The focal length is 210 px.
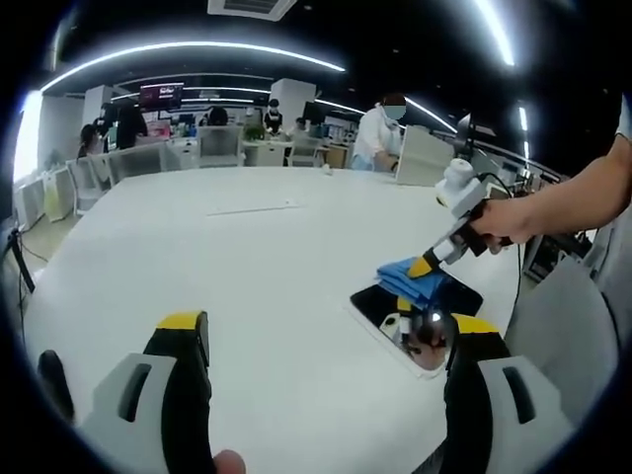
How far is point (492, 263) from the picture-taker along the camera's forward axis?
1.650 feet

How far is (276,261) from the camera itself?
392 mm

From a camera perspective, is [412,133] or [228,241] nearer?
[228,241]

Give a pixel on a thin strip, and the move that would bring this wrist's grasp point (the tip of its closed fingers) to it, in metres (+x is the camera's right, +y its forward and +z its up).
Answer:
[255,208], offset (-0.200, 0.481, 0.138)

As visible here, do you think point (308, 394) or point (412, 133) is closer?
point (308, 394)

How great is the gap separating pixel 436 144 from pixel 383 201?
844mm

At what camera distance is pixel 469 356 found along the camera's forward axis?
6.3cm

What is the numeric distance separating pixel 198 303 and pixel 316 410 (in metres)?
0.215

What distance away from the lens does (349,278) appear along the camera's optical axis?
0.369 meters

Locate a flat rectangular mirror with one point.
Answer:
[415, 321]

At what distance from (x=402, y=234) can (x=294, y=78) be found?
3.701 m

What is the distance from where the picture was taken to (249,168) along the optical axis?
1.002 metres

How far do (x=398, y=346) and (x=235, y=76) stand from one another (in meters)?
4.254

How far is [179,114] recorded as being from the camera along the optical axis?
2720 millimetres

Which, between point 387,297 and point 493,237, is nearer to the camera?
point 493,237

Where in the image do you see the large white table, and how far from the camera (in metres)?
[247,267], 0.359 metres

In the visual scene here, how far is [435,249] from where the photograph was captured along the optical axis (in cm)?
28.0

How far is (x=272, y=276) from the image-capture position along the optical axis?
34.8 centimetres

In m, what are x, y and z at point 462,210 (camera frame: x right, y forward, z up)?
(0.202, 0.251, 0.039)

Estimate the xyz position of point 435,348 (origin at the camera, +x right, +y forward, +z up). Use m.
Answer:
(0.155, 0.227, -0.151)
